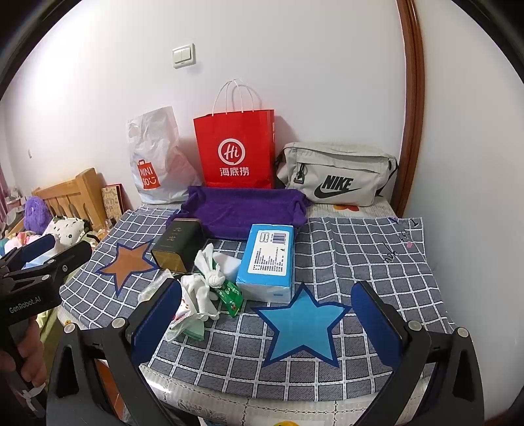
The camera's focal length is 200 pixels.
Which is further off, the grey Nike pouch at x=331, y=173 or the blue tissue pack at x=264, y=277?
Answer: the grey Nike pouch
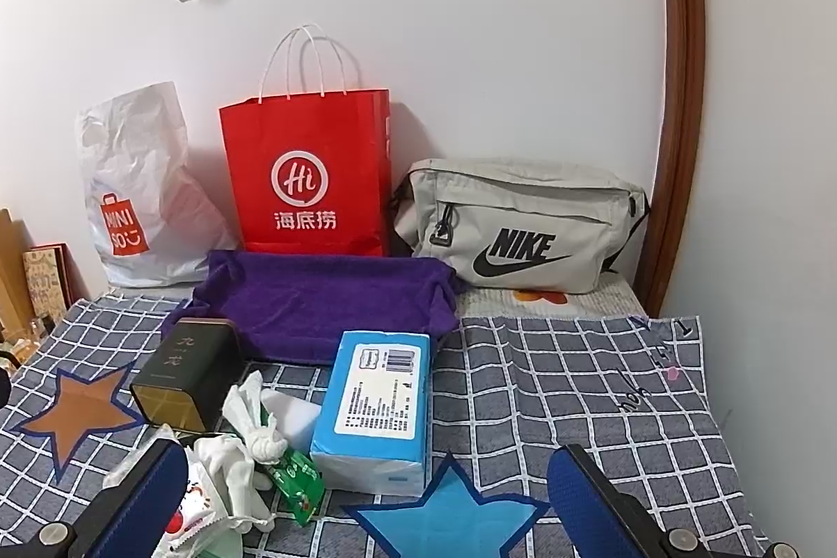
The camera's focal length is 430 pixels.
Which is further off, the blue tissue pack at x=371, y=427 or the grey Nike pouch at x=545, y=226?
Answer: the grey Nike pouch
